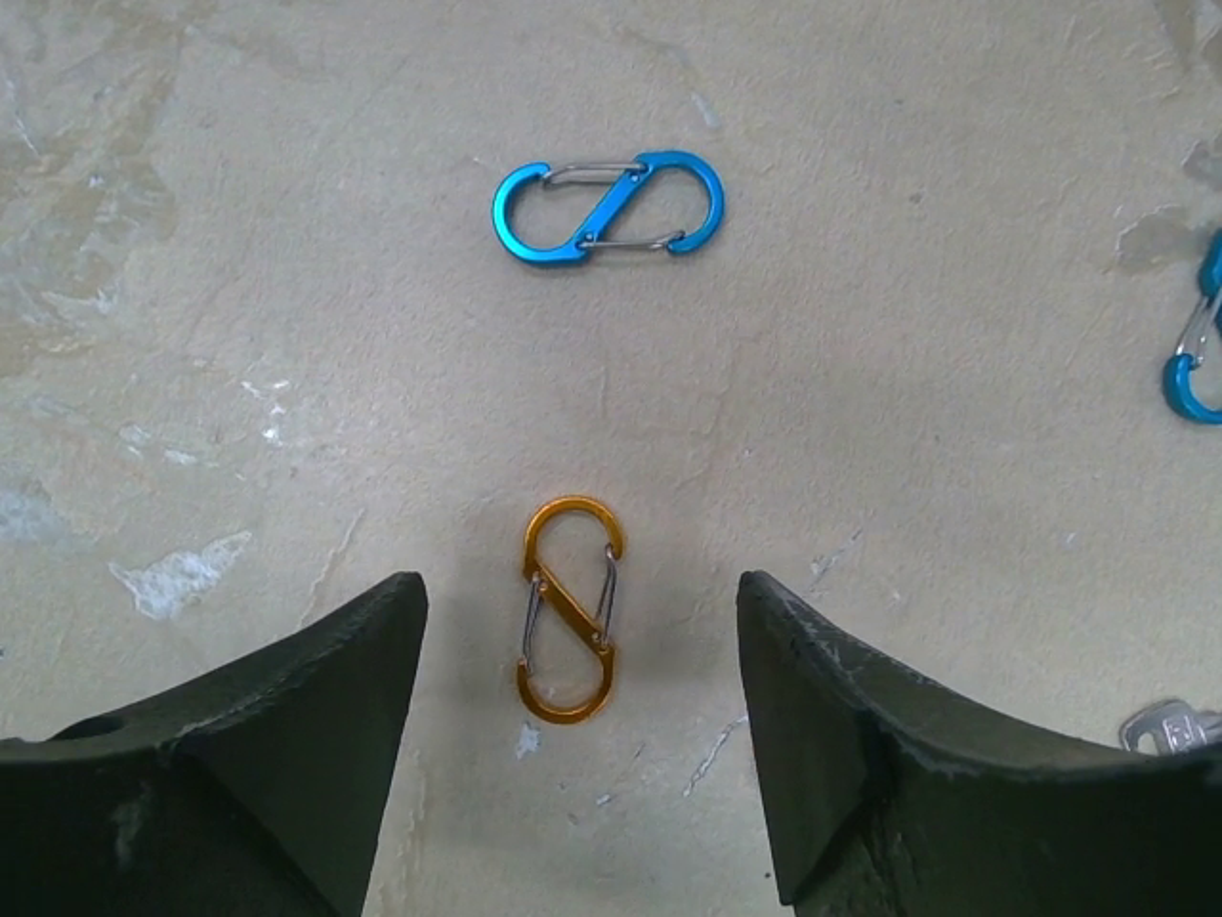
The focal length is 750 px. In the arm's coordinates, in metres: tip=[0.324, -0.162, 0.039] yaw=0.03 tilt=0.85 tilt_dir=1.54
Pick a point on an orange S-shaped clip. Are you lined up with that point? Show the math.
Orange S-shaped clip: at (592, 631)
Where the gripper would land if lowered vertically: (577, 574)
Offset right in the image ~ 0.004 m
Offset up in the image ~ -0.013 m
Image right, in the arm's axes = (cos(yaw), sin(yaw)) = (cos(0.03), sin(0.03)) = (1.000, 0.030)
Image up, in the arm's axes = (-sin(yaw), cos(yaw)) = (-0.030, 1.000)
Move = offset right * image right + offset up * image up = 0.004 * (1.000, 0.030) + (-0.013) * (-0.030, 1.000) = (0.004, -0.013) m
Target = tip + move = (0.324, -0.162) + (0.004, -0.013) = (0.328, -0.175) m
Distance to move = sqrt(0.004**2 + (-0.013)**2) = 0.014 m
Lined up (within 0.02 m)? 0.014 < 0.02, so yes
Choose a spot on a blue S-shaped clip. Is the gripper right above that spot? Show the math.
Blue S-shaped clip: at (625, 176)
Where the gripper would land if lowered vertically: (577, 574)
Offset right in the image ~ 0.011 m
Offset up in the image ~ 0.090 m
Image right, in the arm's axes = (cos(yaw), sin(yaw)) = (cos(0.03), sin(0.03)) = (1.000, 0.030)
Image up, in the arm's axes = (-sin(yaw), cos(yaw)) = (-0.030, 1.000)
Move = offset right * image right + offset up * image up = 0.011 * (1.000, 0.030) + 0.090 * (-0.030, 1.000) = (0.008, 0.090) m
Target = tip + move = (0.324, -0.162) + (0.008, 0.090) = (0.332, -0.072) m
Distance to move = sqrt(0.008**2 + 0.090**2) = 0.090 m
Lined up (within 0.02 m)? 0.090 >= 0.02, so no
